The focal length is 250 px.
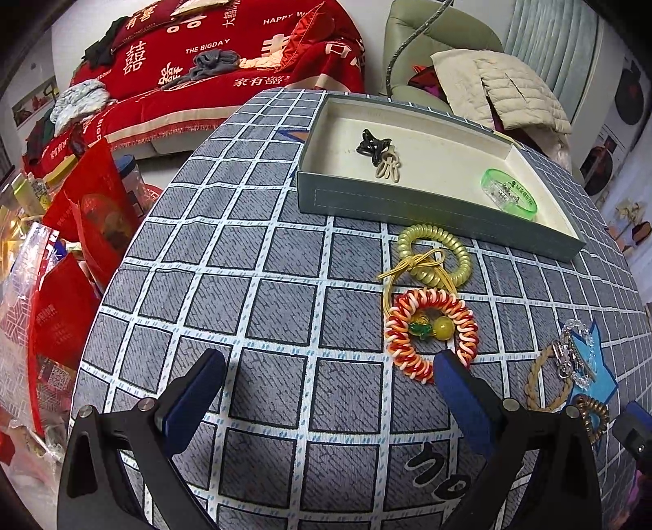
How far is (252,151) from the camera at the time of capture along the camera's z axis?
225 millimetres

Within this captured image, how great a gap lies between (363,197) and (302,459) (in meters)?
0.158

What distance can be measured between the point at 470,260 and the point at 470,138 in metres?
0.248

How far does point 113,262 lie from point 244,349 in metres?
0.284

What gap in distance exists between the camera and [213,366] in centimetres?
9.6

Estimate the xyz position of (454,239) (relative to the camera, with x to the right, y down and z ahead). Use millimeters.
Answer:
(92, -29, 167)

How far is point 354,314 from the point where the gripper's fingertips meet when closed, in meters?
0.022

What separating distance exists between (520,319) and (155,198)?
677 mm

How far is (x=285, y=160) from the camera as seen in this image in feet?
0.716

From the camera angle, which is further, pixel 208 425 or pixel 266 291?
pixel 266 291

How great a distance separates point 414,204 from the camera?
0.161 meters

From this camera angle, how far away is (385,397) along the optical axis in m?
0.114

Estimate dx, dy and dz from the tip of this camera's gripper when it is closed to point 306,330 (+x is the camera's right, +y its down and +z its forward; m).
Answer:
(-0.012, -0.007, 0.000)

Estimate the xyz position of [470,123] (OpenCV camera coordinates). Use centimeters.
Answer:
(27.3, -30.0, 36.0)

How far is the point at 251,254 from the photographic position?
155mm

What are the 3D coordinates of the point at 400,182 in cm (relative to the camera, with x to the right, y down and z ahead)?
(6.4, -8.7, 20.8)

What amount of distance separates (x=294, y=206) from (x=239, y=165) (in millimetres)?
84

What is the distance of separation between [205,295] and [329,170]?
0.485ft

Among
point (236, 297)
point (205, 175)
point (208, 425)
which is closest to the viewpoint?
point (208, 425)

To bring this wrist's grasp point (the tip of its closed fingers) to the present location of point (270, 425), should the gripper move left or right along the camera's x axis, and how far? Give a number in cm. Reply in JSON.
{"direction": "left", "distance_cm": 2.7}

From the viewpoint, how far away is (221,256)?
0.153 m

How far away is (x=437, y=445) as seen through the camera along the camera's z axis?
99mm

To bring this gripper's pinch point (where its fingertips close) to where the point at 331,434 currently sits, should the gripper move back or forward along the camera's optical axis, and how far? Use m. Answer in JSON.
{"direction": "back", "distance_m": 0.028}

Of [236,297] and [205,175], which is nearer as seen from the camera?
[236,297]

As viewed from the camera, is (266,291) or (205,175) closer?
(266,291)

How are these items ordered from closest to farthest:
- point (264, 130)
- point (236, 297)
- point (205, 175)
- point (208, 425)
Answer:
1. point (208, 425)
2. point (236, 297)
3. point (205, 175)
4. point (264, 130)

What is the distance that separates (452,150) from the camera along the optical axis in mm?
269
